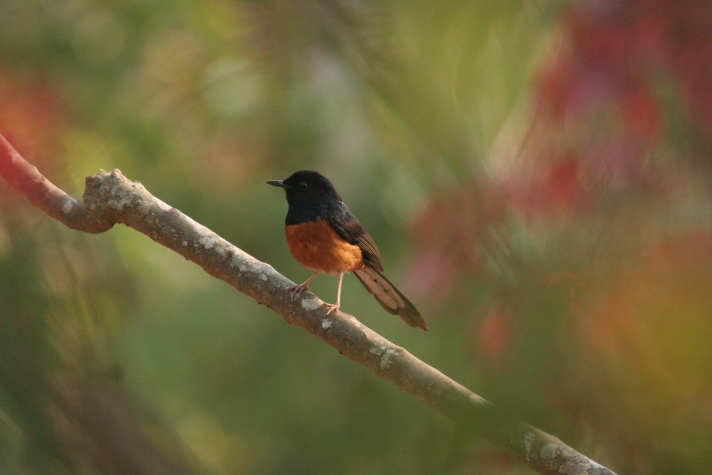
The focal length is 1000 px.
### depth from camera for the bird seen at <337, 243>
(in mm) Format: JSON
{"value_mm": 814}

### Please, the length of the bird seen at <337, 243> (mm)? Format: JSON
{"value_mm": 170}

